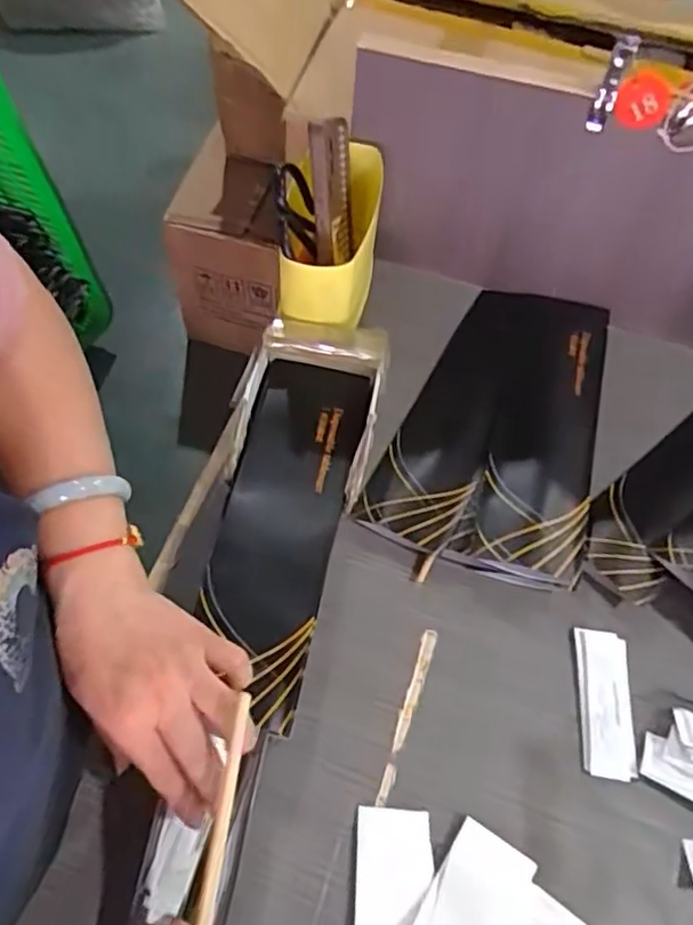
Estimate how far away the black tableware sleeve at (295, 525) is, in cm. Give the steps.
Edge pixels: (338, 370), (253, 720)
True size ~ 26.1 cm
Size in pixels = sqrt((338 - 253)**2 + (720 - 370)**2) = 360 px
Focal length ~ 680 px
Distance = focal length * true size / size in pixels = 680 * 26.1 / 360 = 49.3 cm
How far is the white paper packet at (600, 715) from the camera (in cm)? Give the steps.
Edge pixels: (598, 630), (611, 780)
True size ~ 10.1 cm
Size in pixels = sqrt((611 - 598)**2 + (780 - 630)**2) = 151 px
Distance = focal length * true size / size in pixels = 680 * 10.1 / 151 = 45.5 cm
